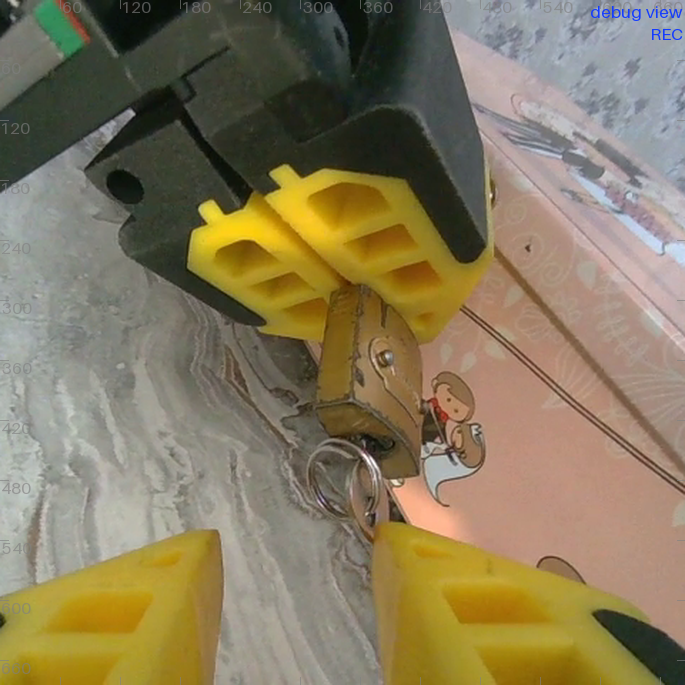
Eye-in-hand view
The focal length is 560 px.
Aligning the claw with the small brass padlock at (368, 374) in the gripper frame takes 0.5in to the right and 1.0in up.
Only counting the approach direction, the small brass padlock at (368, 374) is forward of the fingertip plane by 0.6in.
